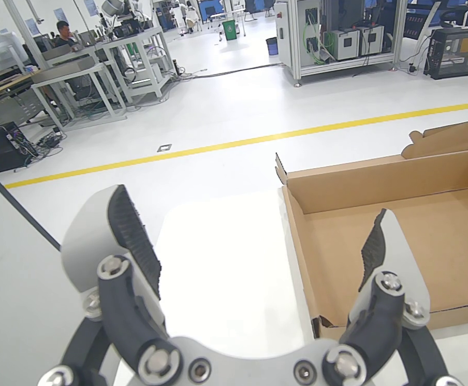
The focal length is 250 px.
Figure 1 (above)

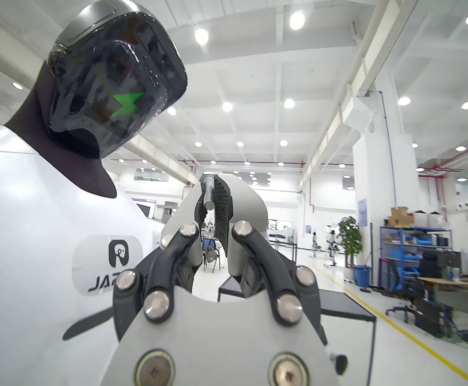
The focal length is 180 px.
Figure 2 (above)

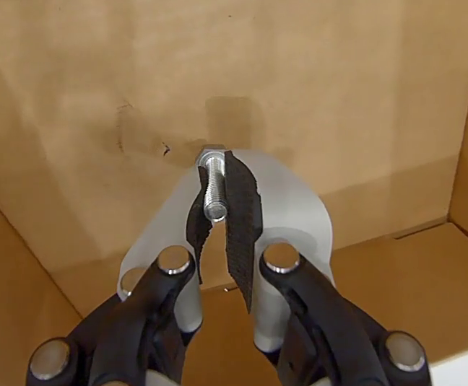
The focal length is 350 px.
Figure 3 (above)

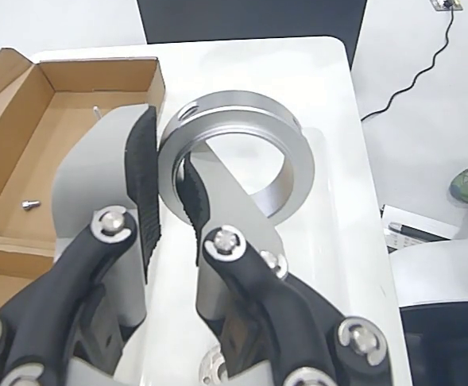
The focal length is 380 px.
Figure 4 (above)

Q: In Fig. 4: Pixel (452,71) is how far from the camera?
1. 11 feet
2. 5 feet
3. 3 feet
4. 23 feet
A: 2.
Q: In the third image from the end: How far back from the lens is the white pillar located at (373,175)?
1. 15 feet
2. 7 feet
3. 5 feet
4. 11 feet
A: 1.
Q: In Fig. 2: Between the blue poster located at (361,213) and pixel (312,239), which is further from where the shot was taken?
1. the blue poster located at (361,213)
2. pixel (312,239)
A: 2.
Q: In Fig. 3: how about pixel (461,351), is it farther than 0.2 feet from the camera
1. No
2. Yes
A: 2.
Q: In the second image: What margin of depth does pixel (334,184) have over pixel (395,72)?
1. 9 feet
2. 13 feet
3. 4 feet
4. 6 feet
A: 2.
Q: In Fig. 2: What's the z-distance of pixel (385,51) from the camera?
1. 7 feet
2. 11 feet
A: 2.
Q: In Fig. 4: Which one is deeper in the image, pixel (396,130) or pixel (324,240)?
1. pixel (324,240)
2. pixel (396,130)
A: 2.
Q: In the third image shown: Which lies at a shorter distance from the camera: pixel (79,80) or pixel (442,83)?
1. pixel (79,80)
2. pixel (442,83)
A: 1.
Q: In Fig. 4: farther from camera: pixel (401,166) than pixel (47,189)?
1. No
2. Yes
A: 2.
